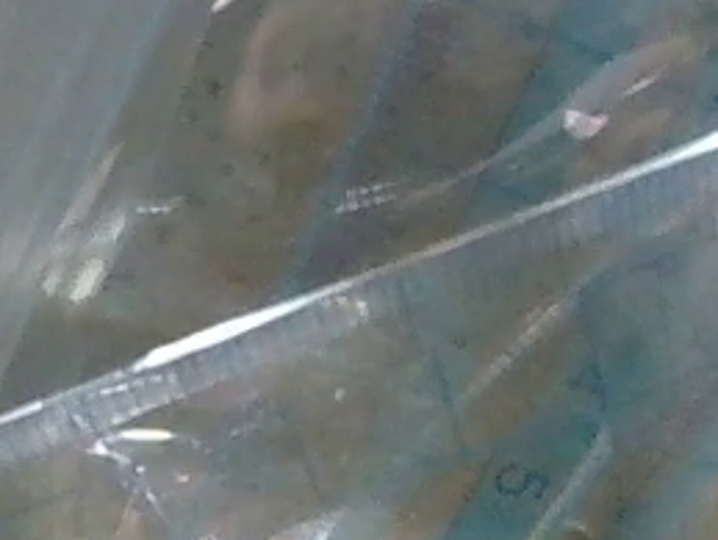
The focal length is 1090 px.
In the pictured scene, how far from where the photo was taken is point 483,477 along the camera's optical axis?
0.279 ft

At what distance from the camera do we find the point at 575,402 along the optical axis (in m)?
0.083

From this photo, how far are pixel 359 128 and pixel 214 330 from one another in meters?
0.019

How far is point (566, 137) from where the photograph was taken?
75 mm

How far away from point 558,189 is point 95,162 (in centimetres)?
3.2

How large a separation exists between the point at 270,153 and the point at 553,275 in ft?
0.072

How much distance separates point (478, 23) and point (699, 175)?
0.019 meters

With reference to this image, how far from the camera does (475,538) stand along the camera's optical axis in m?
0.087

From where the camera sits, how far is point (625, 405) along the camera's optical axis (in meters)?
0.083

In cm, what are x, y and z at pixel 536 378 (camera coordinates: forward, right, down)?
(8.2, 1.3, 0.8)

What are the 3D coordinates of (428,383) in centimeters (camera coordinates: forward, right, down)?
(8.2, 0.5, 0.9)

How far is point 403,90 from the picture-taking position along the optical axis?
74 millimetres

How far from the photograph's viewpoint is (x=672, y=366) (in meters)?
0.082

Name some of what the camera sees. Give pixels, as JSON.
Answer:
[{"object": "crinkly clear plastic sleeve", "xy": [109, 206]}, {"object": "see-through hard plastic rulers", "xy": [636, 12]}]

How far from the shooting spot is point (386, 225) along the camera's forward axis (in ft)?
0.255
